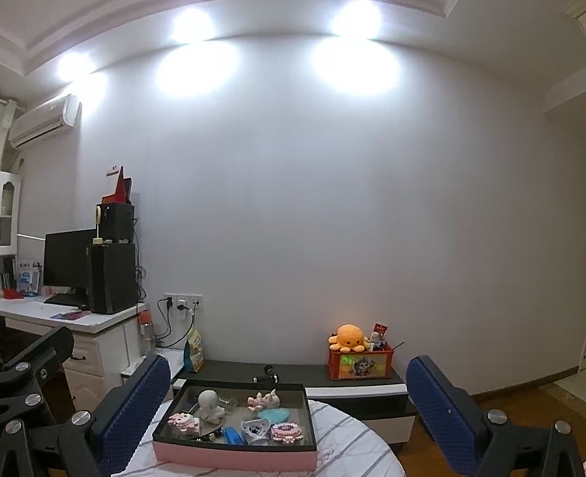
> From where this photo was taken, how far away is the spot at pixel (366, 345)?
1.35 m
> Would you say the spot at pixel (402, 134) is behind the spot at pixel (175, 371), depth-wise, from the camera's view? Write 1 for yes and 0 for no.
1
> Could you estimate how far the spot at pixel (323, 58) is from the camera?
1.59 m
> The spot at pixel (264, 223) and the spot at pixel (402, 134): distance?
1.00 m
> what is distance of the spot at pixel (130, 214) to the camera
1.42 m
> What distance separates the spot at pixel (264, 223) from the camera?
1.54 m
